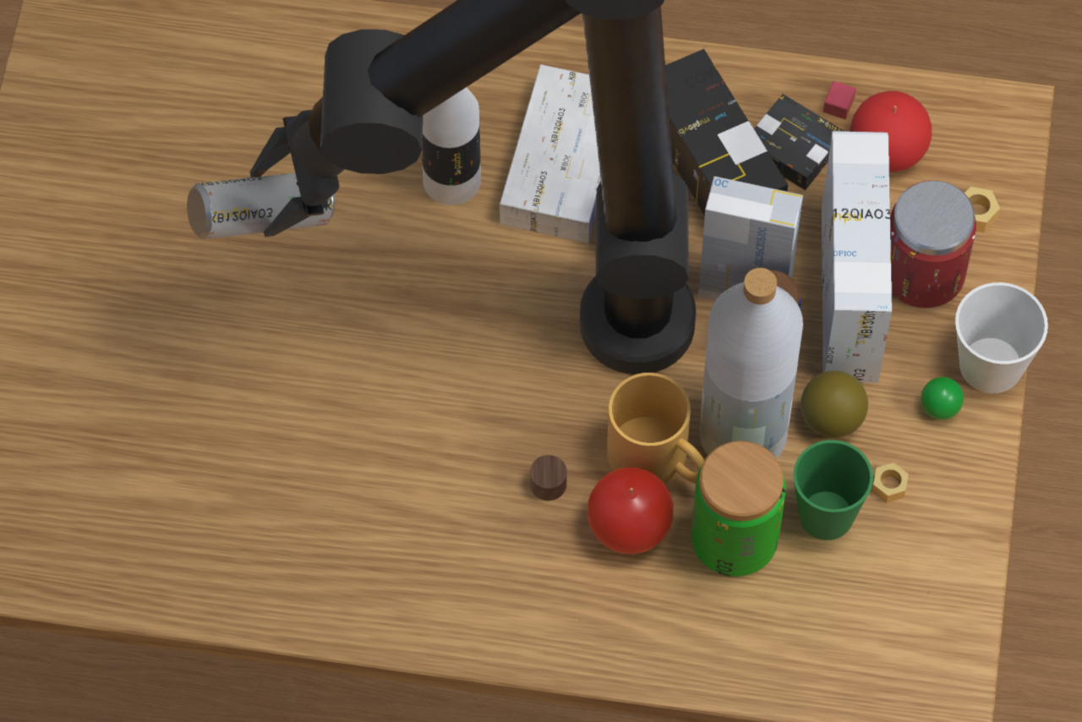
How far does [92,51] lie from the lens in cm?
373.0

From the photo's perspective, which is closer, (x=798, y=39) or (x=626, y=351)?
(x=626, y=351)

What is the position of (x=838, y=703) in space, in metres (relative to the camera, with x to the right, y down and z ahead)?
(0.284, 0.328, 3.393)

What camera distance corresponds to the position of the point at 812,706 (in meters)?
3.392

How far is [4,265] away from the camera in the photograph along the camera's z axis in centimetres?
361.2

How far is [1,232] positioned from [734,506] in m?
0.837

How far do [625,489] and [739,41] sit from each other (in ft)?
5.072

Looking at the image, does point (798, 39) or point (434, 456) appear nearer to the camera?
point (434, 456)

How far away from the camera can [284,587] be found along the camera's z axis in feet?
11.314

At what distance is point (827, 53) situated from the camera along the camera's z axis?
483.1 cm

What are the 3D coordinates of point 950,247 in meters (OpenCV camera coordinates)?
(0.403, -0.112, 3.484)

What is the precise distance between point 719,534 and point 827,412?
188mm

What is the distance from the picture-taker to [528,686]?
3401mm

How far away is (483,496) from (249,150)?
0.465 metres

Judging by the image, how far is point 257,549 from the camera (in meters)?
3.467

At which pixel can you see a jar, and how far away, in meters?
[931, 243], 3.484 meters

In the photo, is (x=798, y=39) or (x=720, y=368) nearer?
(x=720, y=368)

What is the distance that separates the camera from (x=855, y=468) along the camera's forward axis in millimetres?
3438
